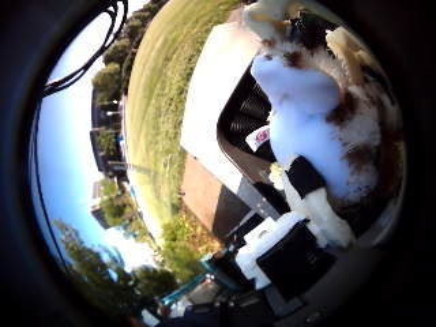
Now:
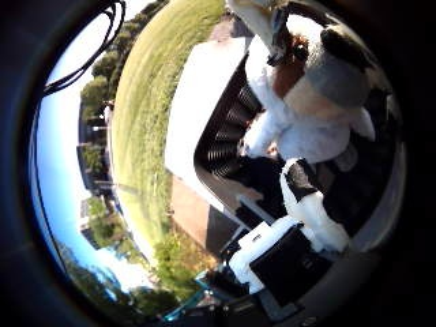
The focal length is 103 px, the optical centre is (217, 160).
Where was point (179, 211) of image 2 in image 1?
[189, 194]
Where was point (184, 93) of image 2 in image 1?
[203, 73]
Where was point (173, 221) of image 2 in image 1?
[183, 203]
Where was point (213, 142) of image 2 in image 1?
[237, 113]
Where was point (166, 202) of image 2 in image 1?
[178, 184]
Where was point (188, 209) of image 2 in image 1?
[199, 191]
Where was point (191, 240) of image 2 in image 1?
[198, 223]
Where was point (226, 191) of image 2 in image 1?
[246, 166]
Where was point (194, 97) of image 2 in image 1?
[214, 75]
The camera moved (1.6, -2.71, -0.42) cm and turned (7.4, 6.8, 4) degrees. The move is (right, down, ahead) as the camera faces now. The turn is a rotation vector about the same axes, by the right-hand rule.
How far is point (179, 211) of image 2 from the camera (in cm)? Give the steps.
Match in image 1: (189, 194)
Lens distortion: too large to triangulate
Estimated depth ≈ 155.6 cm
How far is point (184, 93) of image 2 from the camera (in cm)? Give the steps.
Match in image 1: (203, 73)
Lens distortion: too large to triangulate
Estimated depth ≈ 33.8 cm
